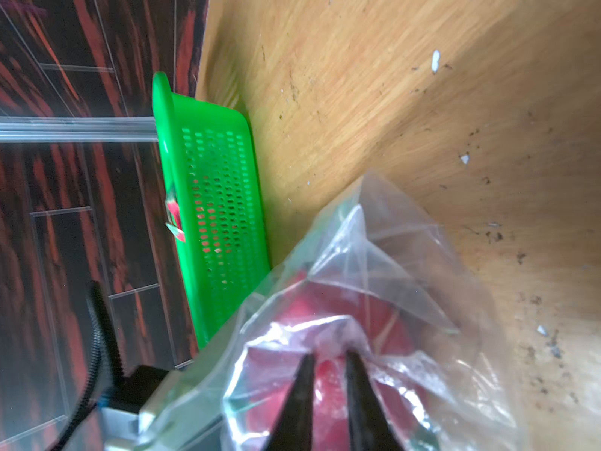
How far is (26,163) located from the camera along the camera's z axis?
693 millimetres

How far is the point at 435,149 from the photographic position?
118mm

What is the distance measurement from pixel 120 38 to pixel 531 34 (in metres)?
0.647

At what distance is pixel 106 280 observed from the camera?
2.387 ft

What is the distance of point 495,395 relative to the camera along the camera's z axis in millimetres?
108

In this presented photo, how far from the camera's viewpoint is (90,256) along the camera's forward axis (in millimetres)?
720

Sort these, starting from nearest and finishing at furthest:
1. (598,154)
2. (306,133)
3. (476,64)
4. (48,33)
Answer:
(598,154), (476,64), (306,133), (48,33)

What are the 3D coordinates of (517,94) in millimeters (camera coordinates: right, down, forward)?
(81, -46, 86)

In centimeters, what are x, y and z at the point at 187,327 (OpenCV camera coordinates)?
(-33.4, 28.6, 79.3)

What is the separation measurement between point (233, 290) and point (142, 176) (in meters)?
0.647

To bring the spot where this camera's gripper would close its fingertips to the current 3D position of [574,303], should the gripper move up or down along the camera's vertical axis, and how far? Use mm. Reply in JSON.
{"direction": "up", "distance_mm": 24}

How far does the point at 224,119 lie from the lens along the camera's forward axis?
0.313 m

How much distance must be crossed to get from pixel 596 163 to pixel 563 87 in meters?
0.026

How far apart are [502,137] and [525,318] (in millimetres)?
69

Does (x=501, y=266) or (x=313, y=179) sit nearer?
(x=501, y=266)

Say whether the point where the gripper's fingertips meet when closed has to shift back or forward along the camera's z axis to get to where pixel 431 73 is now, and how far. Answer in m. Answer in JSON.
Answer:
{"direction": "forward", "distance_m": 0.019}

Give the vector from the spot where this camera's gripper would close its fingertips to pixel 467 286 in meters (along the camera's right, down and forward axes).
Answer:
(0.070, -0.023, 0.019)

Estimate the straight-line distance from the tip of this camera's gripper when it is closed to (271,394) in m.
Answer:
0.027

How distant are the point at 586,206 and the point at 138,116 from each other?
0.924 m

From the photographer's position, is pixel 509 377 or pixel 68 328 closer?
pixel 509 377

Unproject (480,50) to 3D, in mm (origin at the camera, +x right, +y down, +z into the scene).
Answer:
(73, -66, 94)

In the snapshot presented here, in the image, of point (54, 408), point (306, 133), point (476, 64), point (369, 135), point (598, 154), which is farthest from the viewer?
point (54, 408)

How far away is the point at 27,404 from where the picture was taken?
63.9 centimetres

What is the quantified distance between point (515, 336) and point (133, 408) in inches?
8.77

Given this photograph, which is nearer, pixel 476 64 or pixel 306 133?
pixel 476 64

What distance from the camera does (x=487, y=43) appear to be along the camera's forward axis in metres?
0.092

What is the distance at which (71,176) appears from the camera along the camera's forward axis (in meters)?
0.727
